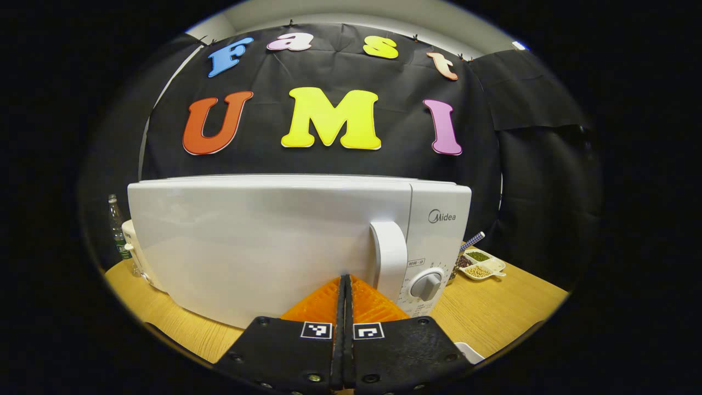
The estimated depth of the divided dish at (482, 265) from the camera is 327mm.
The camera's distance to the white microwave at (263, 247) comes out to 119mm.
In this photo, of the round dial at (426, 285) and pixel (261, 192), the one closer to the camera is pixel (261, 192).
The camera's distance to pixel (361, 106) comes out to 559mm.
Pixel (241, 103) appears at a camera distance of 461mm.
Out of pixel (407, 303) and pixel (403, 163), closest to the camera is pixel (407, 303).
